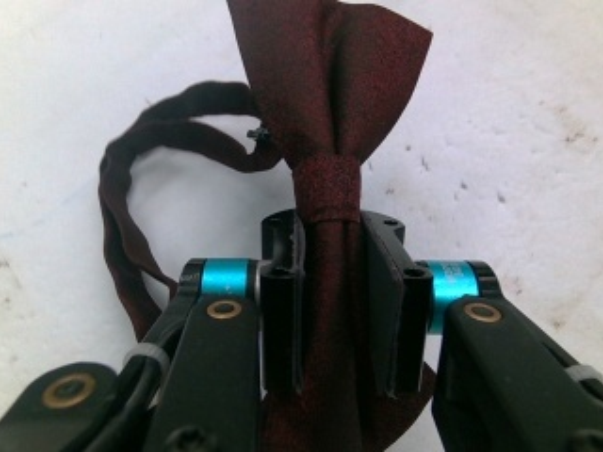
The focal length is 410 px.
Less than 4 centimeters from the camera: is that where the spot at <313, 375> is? nope
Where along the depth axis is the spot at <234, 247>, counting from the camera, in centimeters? 15.0 centimeters
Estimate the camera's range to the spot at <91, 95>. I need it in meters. 0.175 meters
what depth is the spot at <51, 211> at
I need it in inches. 6.2 inches
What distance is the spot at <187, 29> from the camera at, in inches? 7.4 inches
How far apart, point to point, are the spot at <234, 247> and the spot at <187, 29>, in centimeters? 10.9 centimeters
